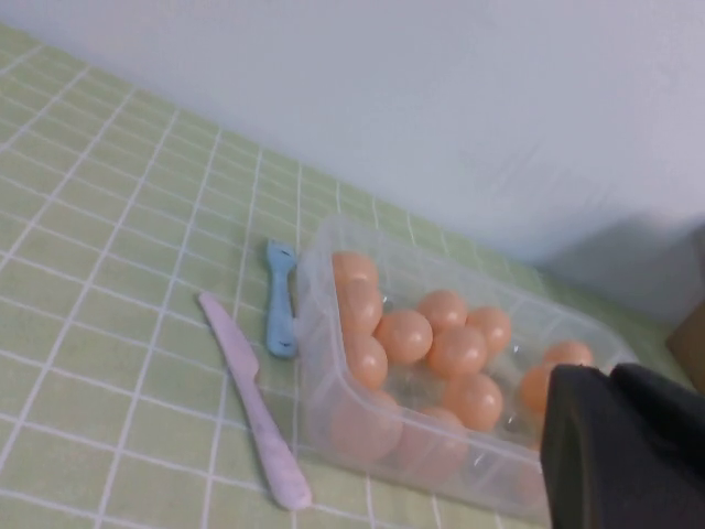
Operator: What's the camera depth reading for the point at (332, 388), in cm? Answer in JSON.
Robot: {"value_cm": 36.3}
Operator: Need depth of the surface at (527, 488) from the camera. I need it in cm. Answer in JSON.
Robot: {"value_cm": 40.9}
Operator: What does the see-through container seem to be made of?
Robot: It seems to be made of clear plastic.
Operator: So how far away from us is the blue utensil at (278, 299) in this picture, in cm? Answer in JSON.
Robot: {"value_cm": 48.5}
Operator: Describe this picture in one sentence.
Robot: A clear bin holding orange balls sits on a green surface with a white grid, next to a pink plastic knife and a small blue utensil.
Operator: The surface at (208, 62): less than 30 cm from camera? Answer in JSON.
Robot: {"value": false}
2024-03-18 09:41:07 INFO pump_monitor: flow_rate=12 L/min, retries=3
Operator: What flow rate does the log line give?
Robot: 12 L/min
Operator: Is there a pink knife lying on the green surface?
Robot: Yes, there is.
